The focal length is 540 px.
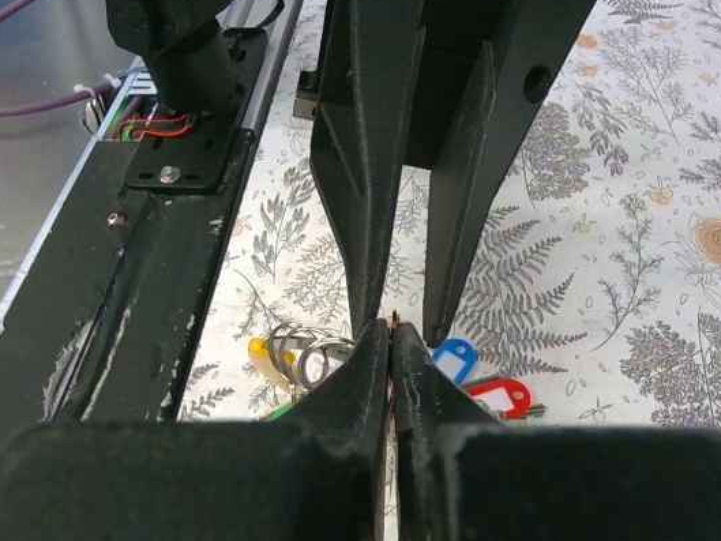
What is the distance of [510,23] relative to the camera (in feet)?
0.44

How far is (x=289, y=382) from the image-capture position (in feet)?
0.99

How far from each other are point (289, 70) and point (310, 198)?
0.503ft

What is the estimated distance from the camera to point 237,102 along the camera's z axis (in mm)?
433

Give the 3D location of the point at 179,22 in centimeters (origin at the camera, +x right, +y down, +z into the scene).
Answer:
(-11.4, -15.6, 34.1)

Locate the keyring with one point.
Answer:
[311,353]

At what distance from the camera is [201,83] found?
0.40 meters

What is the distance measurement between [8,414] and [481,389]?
0.866 ft

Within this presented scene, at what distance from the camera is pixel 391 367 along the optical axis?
112 mm

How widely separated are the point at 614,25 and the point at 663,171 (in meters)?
0.19

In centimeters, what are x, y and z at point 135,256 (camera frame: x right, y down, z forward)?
(-15.0, -0.9, 36.5)

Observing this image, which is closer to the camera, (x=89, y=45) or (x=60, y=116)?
(x=60, y=116)

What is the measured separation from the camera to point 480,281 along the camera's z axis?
33.6cm

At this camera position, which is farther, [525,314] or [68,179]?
[68,179]

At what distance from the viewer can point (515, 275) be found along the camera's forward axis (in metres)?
0.34

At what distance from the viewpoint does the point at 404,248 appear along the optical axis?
13.97 inches

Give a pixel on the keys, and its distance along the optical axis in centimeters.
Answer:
(454, 356), 30.6 centimeters

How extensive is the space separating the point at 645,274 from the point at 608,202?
62 millimetres

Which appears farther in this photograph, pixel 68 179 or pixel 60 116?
pixel 60 116
